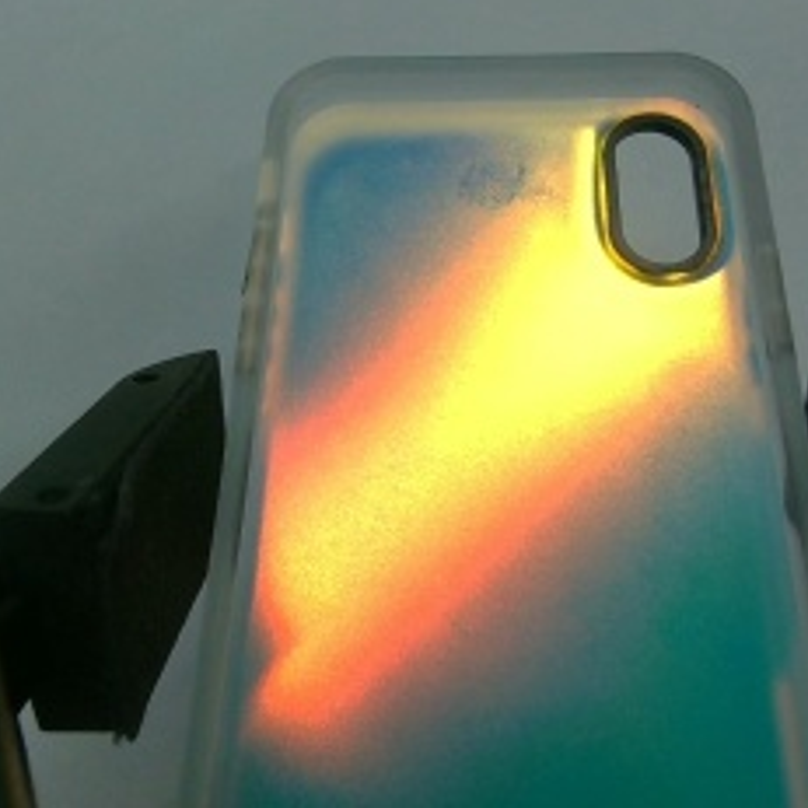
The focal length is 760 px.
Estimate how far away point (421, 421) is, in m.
0.087
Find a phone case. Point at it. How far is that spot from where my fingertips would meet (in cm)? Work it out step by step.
Where the fingertips would meet: at (501, 402), depth: about 11.2 cm
Phone case: at (515, 459), depth: about 8.4 cm
Forward = object depth - fingertip depth = 8.4 - 11.2 = -2.8 cm
Right of the fingertips: about -0.1 cm
Down from the fingertips: about 0.6 cm
Straight-line distance = sqrt(forward^2 + right^2 + down^2) = sqrt((-2.8)^2 + (-0.1)^2 + 0.6^2) = 2.9 cm
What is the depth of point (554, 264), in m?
0.095
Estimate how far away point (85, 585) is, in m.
0.065
